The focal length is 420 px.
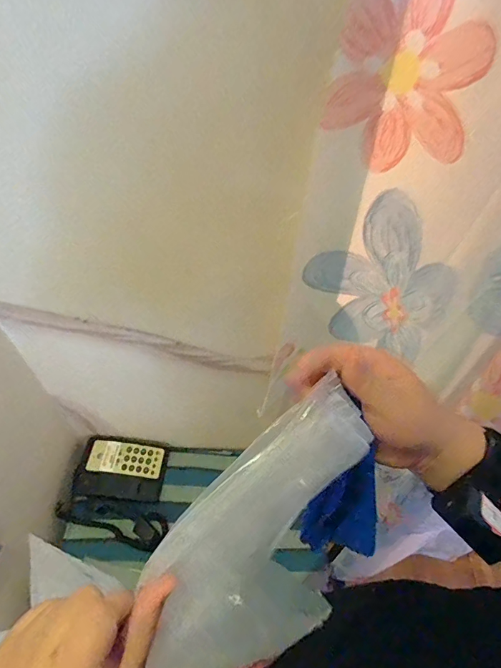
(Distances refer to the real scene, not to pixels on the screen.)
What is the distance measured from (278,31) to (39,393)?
0.913 meters

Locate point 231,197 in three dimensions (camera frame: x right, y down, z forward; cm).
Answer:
(-2.5, -18.6, 60.0)

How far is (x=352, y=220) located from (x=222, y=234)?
0.645ft

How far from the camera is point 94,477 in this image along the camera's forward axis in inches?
41.99

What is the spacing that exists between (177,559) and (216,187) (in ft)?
1.578

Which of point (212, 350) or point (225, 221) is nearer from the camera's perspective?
point (225, 221)

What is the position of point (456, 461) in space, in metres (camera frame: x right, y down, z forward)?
(0.152, 0.094, 0.291)

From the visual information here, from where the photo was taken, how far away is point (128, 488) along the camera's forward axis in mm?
1063

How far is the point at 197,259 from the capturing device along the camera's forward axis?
0.697 metres

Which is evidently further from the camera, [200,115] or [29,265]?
[29,265]

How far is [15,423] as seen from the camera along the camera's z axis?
960 mm

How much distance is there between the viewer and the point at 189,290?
743 millimetres

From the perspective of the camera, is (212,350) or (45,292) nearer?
(45,292)

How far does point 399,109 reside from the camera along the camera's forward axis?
450 millimetres

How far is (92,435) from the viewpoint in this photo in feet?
3.660

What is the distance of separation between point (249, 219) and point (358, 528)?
442mm

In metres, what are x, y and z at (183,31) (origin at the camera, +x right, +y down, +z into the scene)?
(-0.066, -0.303, 0.456)

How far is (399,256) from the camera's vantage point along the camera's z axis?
55.9cm

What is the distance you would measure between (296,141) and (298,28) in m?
0.111

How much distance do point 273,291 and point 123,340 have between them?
324 millimetres

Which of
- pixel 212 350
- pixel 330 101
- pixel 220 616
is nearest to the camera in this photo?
pixel 220 616

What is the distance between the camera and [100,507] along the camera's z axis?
1.036 metres

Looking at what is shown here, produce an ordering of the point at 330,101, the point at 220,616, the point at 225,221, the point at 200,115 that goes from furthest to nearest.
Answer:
the point at 225,221, the point at 200,115, the point at 330,101, the point at 220,616
